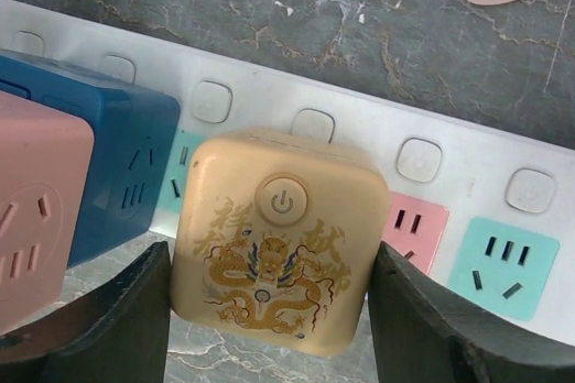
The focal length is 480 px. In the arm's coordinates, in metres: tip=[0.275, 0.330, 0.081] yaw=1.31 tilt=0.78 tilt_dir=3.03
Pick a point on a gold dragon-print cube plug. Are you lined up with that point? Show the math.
Gold dragon-print cube plug: at (285, 196)
Where the gripper would land if lowered straight down: (273, 252)
Error right in the image ≈ 0.006 m
Error up in the image ≈ 0.020 m
Image right, in the arm's axes = (cos(yaw), sin(yaw)) = (cos(1.31), sin(1.31)) = (0.258, 0.966)
Image up, in the arm's axes = (-sin(yaw), cos(yaw)) = (-0.966, 0.258)
Move = error right × image right + error up × image up = 0.006 × (0.258, 0.966) + 0.020 × (-0.966, 0.258) = (-0.018, 0.011) m
New position = tip + move = (0.275, 0.330) + (-0.018, 0.011) = (0.257, 0.341) m
Distance to move = √((-0.018)² + 0.011²) = 0.021 m
Lined up (within 0.02 m)? 0.021 ≥ 0.02, so no
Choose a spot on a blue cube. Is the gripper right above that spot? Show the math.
Blue cube: at (130, 113)
Where the gripper would land if lowered straight down: (273, 252)
Error right in the image ≈ -0.047 m
Error up in the image ≈ 0.043 m
Image right, in the arm's axes = (cos(yaw), sin(yaw)) = (cos(1.31), sin(1.31)) = (0.258, 0.966)
Image up, in the arm's axes = (-sin(yaw), cos(yaw)) = (-0.966, 0.258)
Move = error right × image right + error up × image up = -0.047 × (0.258, 0.966) + 0.043 × (-0.966, 0.258) = (-0.054, -0.034) m
New position = tip + move = (0.275, 0.330) + (-0.054, -0.034) = (0.221, 0.296) m
Distance to move = √((-0.054)² + (-0.034)²) = 0.064 m
Lined up (within 0.02 m)? 0.064 ≥ 0.02, so no
